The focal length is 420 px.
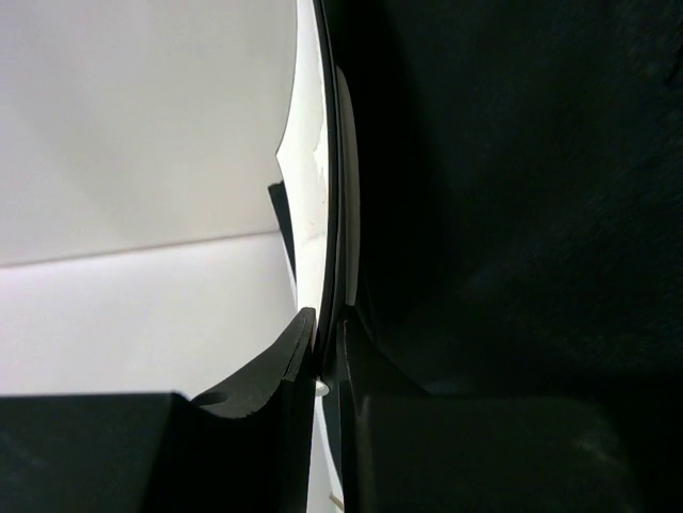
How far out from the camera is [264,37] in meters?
0.409

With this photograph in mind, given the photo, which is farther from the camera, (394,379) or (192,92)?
(192,92)

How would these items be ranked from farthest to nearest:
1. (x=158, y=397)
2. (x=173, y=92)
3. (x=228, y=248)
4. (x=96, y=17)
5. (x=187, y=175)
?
(x=228, y=248) → (x=187, y=175) → (x=173, y=92) → (x=96, y=17) → (x=158, y=397)

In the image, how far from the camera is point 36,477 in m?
0.030

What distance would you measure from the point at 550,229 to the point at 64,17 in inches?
16.42

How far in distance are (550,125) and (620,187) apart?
0.023 m

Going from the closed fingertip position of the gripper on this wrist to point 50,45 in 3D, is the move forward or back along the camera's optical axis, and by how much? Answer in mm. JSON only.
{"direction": "forward", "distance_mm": 215}

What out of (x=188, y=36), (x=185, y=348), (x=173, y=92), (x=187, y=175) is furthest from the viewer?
(x=185, y=348)

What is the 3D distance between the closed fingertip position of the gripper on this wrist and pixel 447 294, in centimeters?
4.4

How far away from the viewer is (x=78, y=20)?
0.349m

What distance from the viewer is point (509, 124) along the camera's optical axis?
0.108 meters

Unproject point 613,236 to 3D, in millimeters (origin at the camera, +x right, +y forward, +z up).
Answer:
(55, 86, 5)

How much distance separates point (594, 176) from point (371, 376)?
6.2 cm

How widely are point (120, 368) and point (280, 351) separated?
0.759 meters

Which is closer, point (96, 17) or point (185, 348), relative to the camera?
point (96, 17)

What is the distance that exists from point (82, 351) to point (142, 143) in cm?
42.9

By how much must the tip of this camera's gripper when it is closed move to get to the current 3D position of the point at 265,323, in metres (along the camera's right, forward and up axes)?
(-0.145, 0.660, -0.103)

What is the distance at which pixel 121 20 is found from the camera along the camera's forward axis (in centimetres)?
35.8

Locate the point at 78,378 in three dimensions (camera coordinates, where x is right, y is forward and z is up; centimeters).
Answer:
(-45.6, 71.8, -20.5)

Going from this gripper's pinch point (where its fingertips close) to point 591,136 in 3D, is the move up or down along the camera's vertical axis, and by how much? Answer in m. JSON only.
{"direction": "up", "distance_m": 0.044}

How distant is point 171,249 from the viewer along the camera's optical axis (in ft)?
2.696

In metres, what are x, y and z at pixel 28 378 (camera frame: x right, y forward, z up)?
(-0.532, 0.703, -0.201)

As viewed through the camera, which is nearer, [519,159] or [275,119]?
[519,159]

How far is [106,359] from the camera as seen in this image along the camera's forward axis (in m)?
0.737

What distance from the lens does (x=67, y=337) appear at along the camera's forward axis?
0.737 m

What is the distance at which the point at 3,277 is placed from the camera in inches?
29.47
